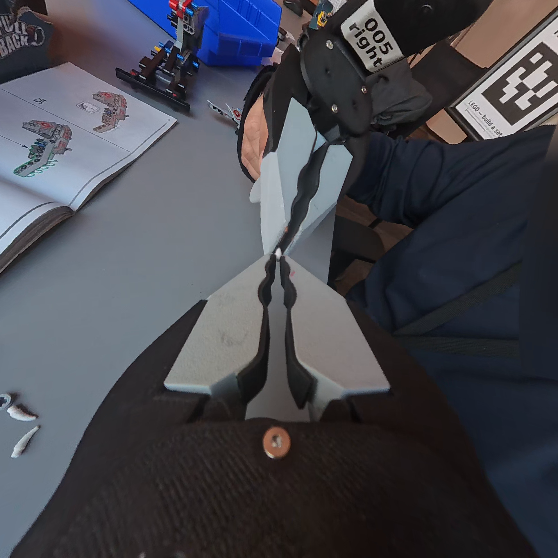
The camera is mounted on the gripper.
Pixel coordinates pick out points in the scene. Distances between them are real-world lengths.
As the crow flies, the spot at pixel <54, 425> to the spot at pixel <212, 338> is one hundred twenty-eight millimetres.
The spot at pixel <354, 173> is at a depth of one hundred eighty-two millimetres.
The camera's distance to the spot at pixel <212, 338> comes out to seventy-nine millimetres.
Between the spot at pixel <435, 40> and the spot at pixel <189, 119>, the one closer to the camera is the spot at pixel <435, 40>.
A string stretched from the spot at pixel <435, 40> to the spot at pixel <53, 82> would measure three hundred fifty-seven millimetres.
The depth of the spot at pixel <53, 82> is two hundred forty-nine millimetres.
